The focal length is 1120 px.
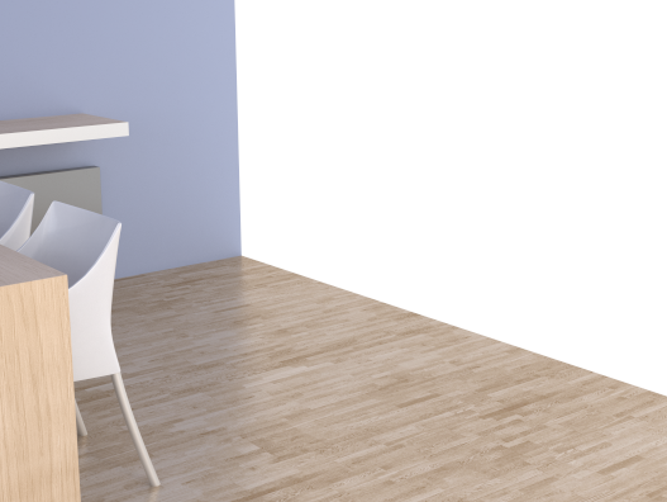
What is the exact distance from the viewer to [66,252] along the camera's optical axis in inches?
135

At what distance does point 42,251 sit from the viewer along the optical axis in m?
3.46

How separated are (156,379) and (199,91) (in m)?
2.00

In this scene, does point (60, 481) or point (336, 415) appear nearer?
point (60, 481)

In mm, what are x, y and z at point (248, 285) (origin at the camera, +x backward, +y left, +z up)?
(-5462, 413, -168)

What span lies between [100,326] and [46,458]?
0.40 m

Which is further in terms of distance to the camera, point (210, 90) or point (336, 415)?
point (210, 90)

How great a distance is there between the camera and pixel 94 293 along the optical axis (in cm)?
311

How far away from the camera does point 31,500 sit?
2927 millimetres

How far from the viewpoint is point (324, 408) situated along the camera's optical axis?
3900 mm

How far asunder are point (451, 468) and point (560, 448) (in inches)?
15.2

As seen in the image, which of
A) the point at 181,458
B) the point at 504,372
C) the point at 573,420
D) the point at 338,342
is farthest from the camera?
the point at 338,342

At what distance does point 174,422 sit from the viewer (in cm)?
379

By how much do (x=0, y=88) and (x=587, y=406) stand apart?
2949 mm

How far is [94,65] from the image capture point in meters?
5.33

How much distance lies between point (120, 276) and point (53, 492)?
2.74 meters

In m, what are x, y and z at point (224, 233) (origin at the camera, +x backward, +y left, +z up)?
(-5.97, 0.58, 0.09)

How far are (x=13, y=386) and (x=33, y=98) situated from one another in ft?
8.61

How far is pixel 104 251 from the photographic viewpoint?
311cm

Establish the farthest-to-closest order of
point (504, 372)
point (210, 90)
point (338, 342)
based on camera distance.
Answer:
point (210, 90) > point (338, 342) > point (504, 372)

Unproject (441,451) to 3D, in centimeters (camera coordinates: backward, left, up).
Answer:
(-354, -34, -63)

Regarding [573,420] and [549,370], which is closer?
[573,420]

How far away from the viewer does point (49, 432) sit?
2.92 meters
